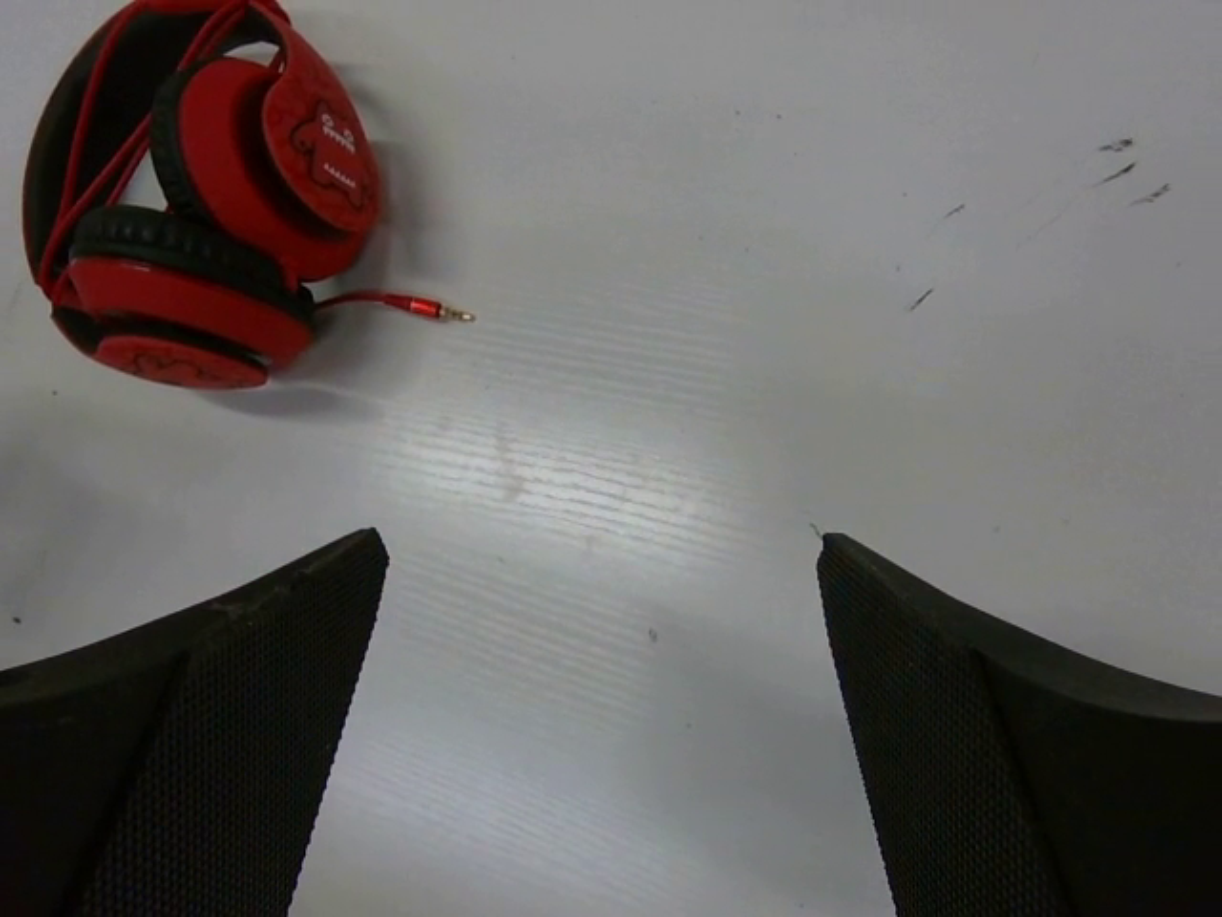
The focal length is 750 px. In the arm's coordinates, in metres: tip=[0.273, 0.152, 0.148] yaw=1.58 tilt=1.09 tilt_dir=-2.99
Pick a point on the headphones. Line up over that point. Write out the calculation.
Headphones: at (188, 297)
Spot straight below the gripper: (711, 574)
Gap right in the picture ≈ -0.175 m
Gap up in the picture ≈ 0.097 m
Picture right, in the arm's axes = (cos(yaw), sin(yaw)) = (cos(1.58), sin(1.58)) = (-0.009, 1.000)
Picture up, in the arm's axes = (-sin(yaw), cos(yaw)) = (-1.000, -0.009)
Move = gap right × picture right + gap up × picture up = -0.175 × (-0.009, 1.000) + 0.097 × (-1.000, -0.009) = (-0.095, -0.176) m
Target = tip + move = (0.273, 0.152) + (-0.095, -0.176) = (0.178, -0.024) m
Distance to move = √((-0.095)² + (-0.176)²) = 0.200 m
Lined up already (within 0.02 m)? 0.200 ≥ 0.02, so no
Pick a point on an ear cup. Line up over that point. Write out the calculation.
Ear cup: at (218, 176)
Spot straight below the gripper: (711, 574)
Gap right in the picture ≈ -0.161 m
Gap up in the picture ≈ 0.137 m
Picture right, in the arm's axes = (cos(yaw), sin(yaw)) = (cos(1.58), sin(1.58)) = (-0.009, 1.000)
Picture up, in the arm's axes = (-sin(yaw), cos(yaw)) = (-1.000, -0.009)
Move = gap right × picture right + gap up × picture up = -0.161 × (-0.009, 1.000) + 0.137 × (-1.000, -0.009) = (-0.136, -0.162) m
Target = tip + move = (0.273, 0.152) + (-0.136, -0.162) = (0.137, -0.010) m
Distance to move = √((-0.136)² + (-0.162)²) = 0.212 m
Lined up already (within 0.02 m)? 0.212 ≥ 0.02, so no
